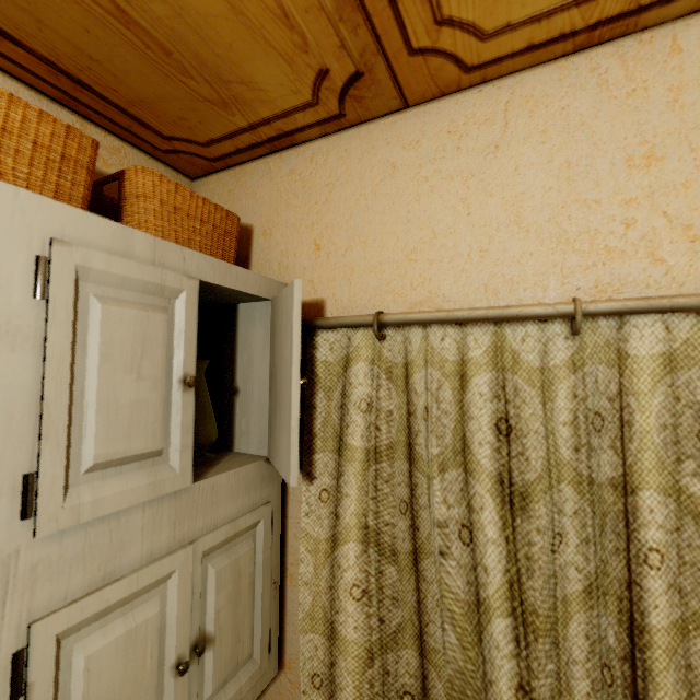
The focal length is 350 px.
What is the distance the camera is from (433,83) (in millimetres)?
865

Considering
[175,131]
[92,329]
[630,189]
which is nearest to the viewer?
[92,329]

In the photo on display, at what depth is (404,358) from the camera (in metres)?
0.83

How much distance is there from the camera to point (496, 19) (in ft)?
2.31

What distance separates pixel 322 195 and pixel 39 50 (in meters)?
0.70

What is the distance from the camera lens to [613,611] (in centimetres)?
63

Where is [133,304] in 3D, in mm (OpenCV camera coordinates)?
(-395, -83, 641)

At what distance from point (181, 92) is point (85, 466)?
92 cm

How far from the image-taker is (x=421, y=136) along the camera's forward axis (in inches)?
36.5

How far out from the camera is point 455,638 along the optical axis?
2.22ft

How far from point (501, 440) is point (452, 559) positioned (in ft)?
0.83

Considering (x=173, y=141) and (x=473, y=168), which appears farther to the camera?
(x=173, y=141)

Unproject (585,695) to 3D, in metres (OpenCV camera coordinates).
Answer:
(0.45, 0.66, 0.67)

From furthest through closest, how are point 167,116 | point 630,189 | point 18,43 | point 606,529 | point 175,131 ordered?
1. point 175,131
2. point 167,116
3. point 18,43
4. point 630,189
5. point 606,529

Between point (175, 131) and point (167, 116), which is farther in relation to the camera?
point (175, 131)

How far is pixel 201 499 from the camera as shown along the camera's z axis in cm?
77

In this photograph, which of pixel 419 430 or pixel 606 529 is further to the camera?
pixel 419 430

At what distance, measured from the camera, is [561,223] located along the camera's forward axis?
77 cm

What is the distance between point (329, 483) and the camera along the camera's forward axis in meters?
0.87

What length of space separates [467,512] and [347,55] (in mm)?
1025

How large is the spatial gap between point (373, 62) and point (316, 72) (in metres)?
0.14

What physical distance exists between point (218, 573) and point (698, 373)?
102cm

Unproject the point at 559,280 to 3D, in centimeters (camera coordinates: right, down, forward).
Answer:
(46, -15, 77)
